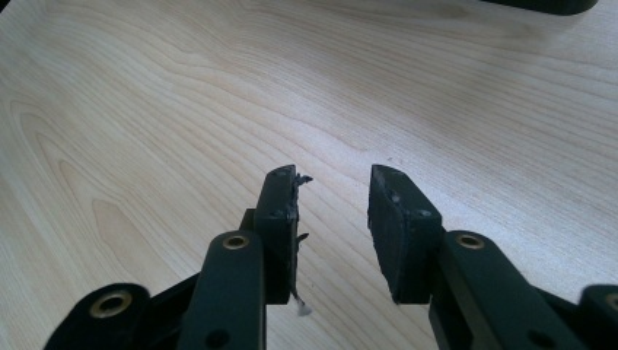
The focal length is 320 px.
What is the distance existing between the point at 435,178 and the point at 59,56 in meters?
0.353

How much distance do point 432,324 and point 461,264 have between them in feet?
0.068

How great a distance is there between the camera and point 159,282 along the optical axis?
0.612 feet

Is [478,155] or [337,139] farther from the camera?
[337,139]

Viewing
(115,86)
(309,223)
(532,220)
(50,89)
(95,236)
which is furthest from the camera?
(50,89)

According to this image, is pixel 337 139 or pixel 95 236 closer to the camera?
pixel 337 139

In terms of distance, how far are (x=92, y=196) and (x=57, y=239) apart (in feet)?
0.130

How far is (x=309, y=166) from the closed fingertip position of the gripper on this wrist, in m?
0.065

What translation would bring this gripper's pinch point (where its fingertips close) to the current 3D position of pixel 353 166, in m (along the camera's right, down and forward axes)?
(0.015, -0.011, 0.056)

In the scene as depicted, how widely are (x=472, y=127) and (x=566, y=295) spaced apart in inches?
3.11

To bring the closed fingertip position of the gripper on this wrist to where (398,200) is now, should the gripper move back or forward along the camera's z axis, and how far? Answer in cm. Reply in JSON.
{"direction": "back", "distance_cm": 3.3}

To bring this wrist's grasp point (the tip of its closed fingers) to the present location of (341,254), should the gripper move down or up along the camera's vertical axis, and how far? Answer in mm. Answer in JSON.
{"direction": "down", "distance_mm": 33}

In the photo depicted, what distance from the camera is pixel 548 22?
0.513 ft

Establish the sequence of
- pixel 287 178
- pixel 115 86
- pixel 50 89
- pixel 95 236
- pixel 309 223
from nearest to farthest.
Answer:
pixel 287 178 < pixel 309 223 < pixel 95 236 < pixel 115 86 < pixel 50 89

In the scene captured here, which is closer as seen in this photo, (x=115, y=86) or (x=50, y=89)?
(x=115, y=86)

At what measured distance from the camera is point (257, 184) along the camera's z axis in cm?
18.4

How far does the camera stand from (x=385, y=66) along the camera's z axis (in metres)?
0.180

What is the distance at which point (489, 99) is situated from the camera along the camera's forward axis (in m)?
0.155

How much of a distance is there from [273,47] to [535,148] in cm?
16.2

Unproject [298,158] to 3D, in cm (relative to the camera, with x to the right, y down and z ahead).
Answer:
(-0.6, -0.9, 18.1)

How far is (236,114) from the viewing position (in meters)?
0.205

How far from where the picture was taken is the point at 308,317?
153 millimetres

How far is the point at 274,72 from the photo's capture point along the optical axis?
0.206 meters

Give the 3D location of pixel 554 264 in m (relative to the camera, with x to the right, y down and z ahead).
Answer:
(0.099, 0.036, 0.127)

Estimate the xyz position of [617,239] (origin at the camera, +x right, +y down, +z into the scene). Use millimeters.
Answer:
(120, 25, 123)

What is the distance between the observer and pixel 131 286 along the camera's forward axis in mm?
61

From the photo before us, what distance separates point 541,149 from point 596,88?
3.7 cm
